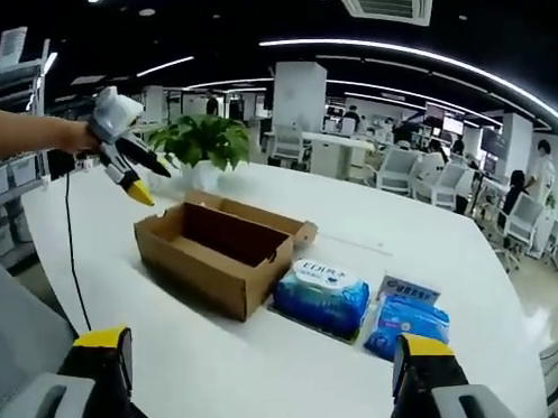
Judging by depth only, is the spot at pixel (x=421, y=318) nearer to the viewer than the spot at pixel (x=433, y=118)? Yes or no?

yes

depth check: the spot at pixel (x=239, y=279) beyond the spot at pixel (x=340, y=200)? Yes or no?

no

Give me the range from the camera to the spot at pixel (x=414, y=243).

24.1 inches

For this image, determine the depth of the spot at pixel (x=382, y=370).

10.1 inches

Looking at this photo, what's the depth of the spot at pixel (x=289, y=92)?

207.5 inches

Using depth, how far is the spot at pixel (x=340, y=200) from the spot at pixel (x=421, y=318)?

25.7 inches

